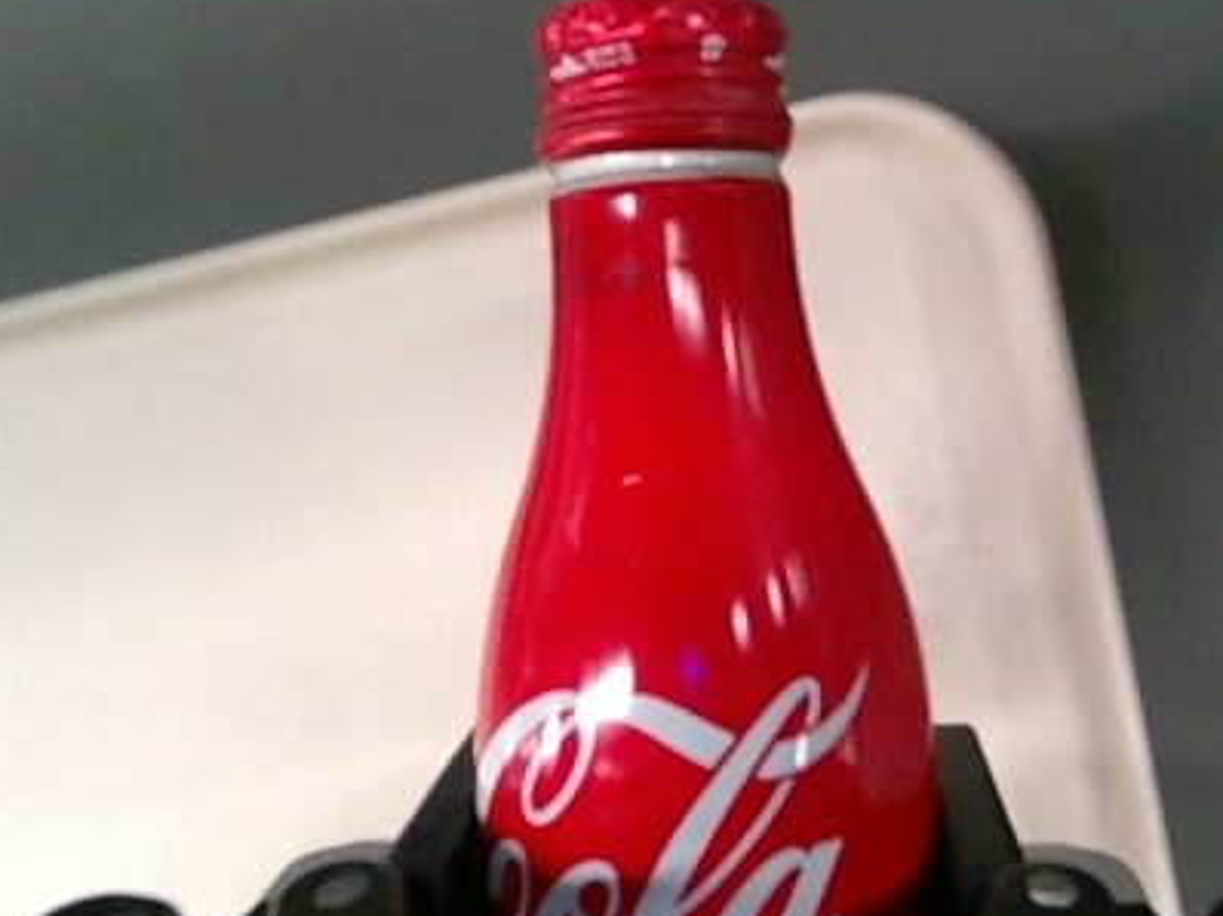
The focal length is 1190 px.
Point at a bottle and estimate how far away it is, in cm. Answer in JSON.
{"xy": [705, 742], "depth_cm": 11.1}
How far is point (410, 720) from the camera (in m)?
0.24
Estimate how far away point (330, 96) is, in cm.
24.7
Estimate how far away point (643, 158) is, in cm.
11.9
